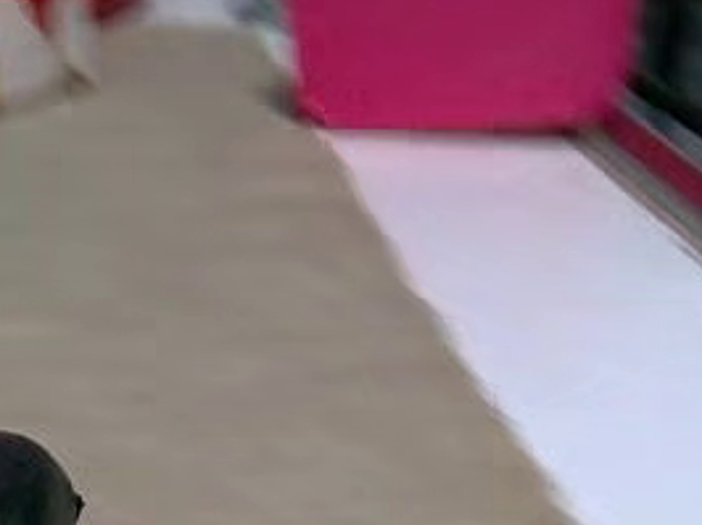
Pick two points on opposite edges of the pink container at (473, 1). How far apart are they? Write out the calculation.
Real size ≈ 9.3 cm
Opposite edges: (288, 1), (637, 1)
Size in the image = 637 - 288 = 349 px
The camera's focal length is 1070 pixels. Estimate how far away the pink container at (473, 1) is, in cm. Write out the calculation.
Distance = focal length × real size / size in the image = 1070 × 9.3 / 349 = 28.5 cm
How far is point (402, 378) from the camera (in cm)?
17.1
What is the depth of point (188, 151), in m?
0.286
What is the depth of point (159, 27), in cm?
43.0
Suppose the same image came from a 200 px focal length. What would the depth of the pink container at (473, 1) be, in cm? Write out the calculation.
Distance = focal length × real size / size in the image = 200 × 9.3 / 349 = 5.3 cm
